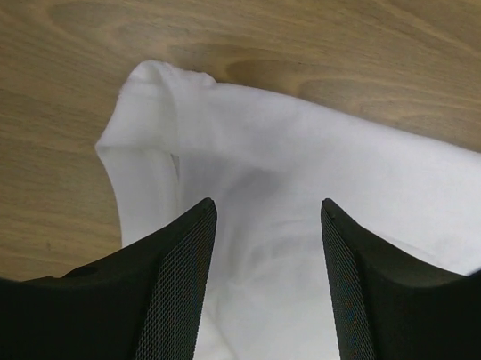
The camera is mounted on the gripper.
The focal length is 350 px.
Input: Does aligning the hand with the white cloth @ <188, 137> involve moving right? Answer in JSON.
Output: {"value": false}
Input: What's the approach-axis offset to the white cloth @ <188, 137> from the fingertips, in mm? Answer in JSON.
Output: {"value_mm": 36}
